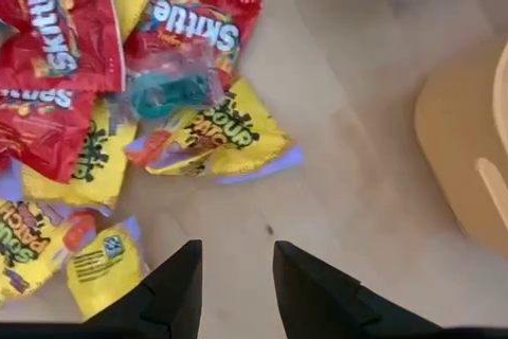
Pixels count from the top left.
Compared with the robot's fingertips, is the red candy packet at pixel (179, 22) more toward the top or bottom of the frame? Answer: top
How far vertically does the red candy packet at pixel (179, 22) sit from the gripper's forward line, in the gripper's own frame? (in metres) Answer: up by 0.078
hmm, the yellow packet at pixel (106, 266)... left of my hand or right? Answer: left
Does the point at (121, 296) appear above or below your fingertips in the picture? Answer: below
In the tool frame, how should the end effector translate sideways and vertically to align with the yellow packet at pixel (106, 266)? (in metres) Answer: left by 0.069, down by 0.051
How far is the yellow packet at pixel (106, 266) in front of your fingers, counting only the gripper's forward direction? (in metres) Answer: 0.072
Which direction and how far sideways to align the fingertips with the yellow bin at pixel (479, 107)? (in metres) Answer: right by 0.100
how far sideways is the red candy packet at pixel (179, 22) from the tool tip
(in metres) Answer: left by 0.027
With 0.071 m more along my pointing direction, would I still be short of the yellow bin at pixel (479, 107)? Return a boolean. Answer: false
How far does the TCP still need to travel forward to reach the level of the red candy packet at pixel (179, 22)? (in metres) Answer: 0.116
